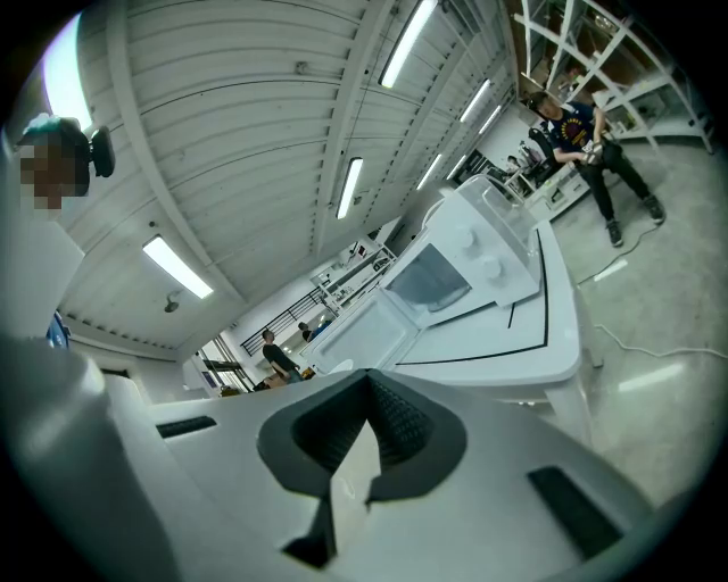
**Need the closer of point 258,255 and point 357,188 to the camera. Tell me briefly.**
Point 258,255, by the look of it.

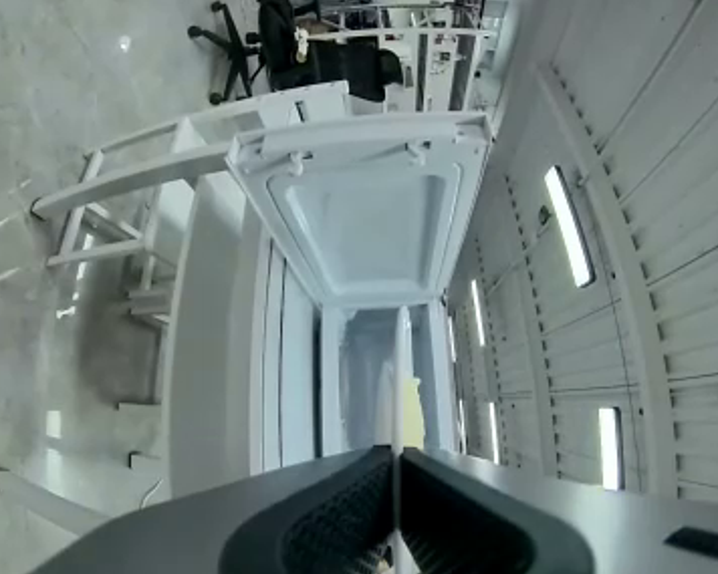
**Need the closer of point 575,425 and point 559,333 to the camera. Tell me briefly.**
Point 575,425, by the look of it.

